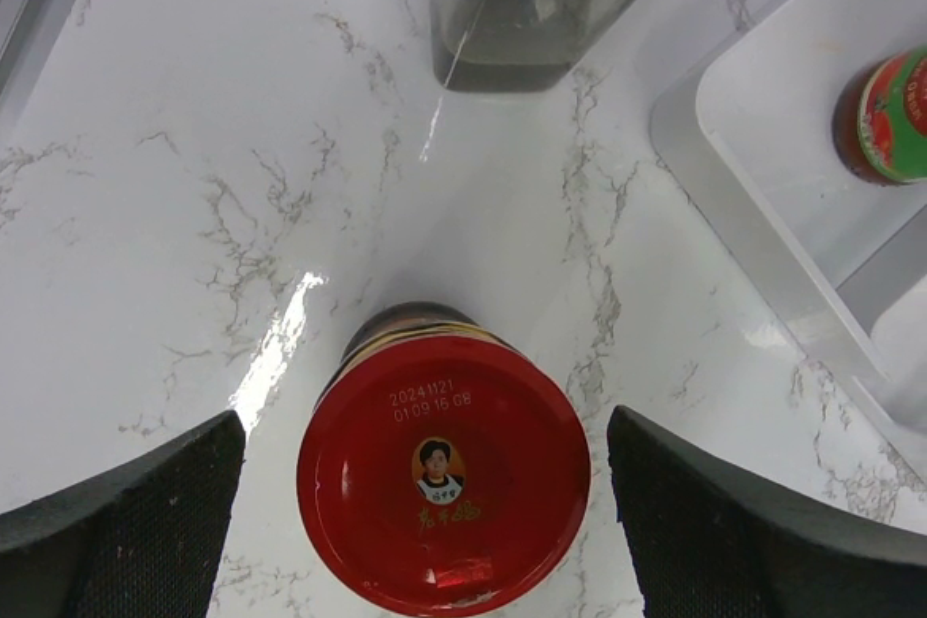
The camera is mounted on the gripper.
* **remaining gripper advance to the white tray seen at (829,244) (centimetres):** 12.6
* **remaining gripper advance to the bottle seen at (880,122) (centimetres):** 13.9
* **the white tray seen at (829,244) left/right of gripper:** right
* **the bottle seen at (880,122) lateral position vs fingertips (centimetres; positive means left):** -17.8
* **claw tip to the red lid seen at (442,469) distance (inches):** 0.7
